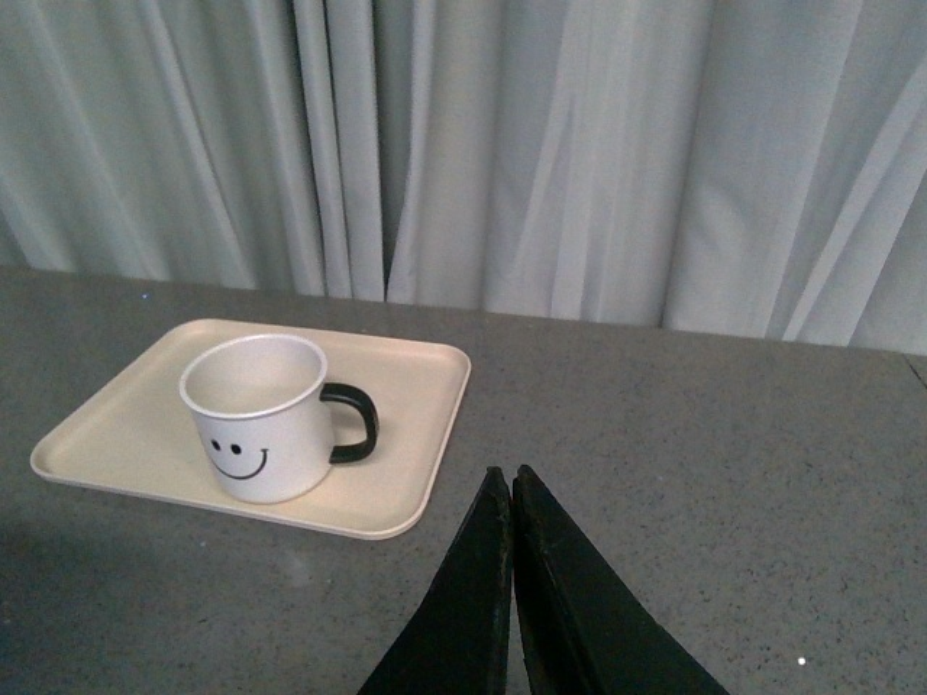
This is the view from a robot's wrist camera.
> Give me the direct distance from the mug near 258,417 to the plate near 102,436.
21.1 centimeters.
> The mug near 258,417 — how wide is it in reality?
8.9 centimeters.
